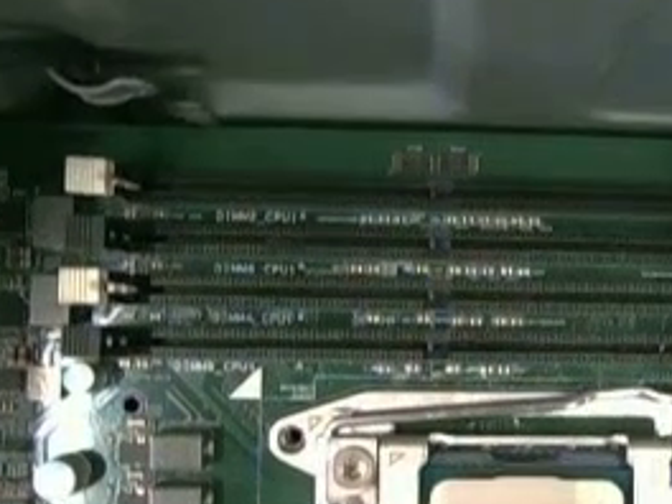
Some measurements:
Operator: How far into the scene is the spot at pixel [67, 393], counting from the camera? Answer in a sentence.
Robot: The scene depth at the spot at pixel [67, 393] is 210 millimetres.
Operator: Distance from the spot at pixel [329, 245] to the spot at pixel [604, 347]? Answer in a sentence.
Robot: The distance from the spot at pixel [604, 347] to the spot at pixel [329, 245] is 59 millimetres.
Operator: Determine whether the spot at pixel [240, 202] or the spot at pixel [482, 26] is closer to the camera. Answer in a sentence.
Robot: The spot at pixel [240, 202] and the spot at pixel [482, 26] differ in depth, and the closer of them is the spot at pixel [482, 26].
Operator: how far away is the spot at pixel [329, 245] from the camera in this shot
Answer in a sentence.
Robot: Along the camera's viewing axis, the spot at pixel [329, 245] is 206 millimetres out.
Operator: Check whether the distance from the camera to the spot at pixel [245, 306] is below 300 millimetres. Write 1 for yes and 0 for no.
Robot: 1
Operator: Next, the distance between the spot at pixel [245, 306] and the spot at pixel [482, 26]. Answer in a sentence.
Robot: The real-world distance between the spot at pixel [245, 306] and the spot at pixel [482, 26] is approximately 84 millimetres.
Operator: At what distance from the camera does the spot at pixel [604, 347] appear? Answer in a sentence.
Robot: From the lens, the spot at pixel [604, 347] is about 198 millimetres away.
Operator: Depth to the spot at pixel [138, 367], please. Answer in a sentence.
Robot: From the lens, the spot at pixel [138, 367] is about 209 millimetres away.
